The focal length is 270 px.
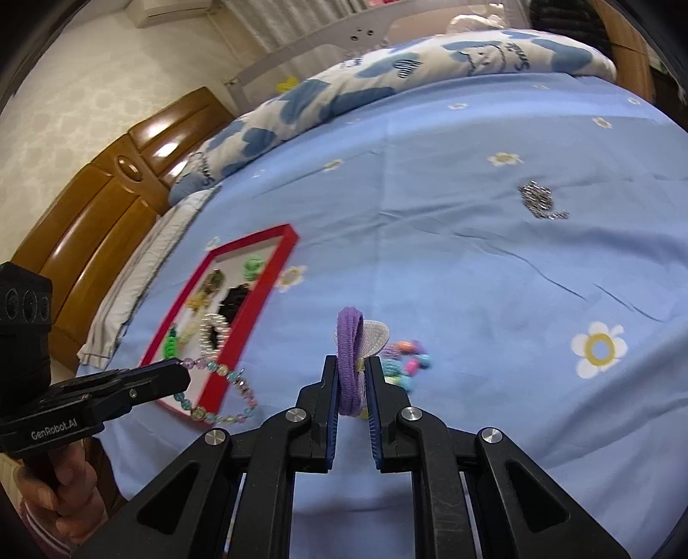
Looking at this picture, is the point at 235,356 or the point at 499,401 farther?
the point at 235,356

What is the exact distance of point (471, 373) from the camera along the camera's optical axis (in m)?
0.160

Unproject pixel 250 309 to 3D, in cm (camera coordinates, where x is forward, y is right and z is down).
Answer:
(28.5, -11.3, 1.6)

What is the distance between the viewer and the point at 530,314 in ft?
0.535

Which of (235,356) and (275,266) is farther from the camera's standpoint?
(275,266)

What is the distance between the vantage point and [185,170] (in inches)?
36.50

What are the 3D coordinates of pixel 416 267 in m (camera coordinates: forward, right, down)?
(0.244, 0.063, -0.026)

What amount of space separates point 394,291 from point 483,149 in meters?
0.289

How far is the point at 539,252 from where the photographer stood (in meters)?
0.189

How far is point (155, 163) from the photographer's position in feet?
3.135

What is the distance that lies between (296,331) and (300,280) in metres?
0.075

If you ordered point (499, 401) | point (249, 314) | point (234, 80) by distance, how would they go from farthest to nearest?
point (234, 80), point (249, 314), point (499, 401)

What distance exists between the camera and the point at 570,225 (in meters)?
0.181

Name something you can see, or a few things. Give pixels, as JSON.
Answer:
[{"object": "purple hair tie", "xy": [349, 357]}]

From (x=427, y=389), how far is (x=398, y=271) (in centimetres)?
12.2

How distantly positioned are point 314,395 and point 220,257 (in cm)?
44.8

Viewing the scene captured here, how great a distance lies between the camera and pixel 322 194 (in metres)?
0.433

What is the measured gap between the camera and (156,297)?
53.3cm
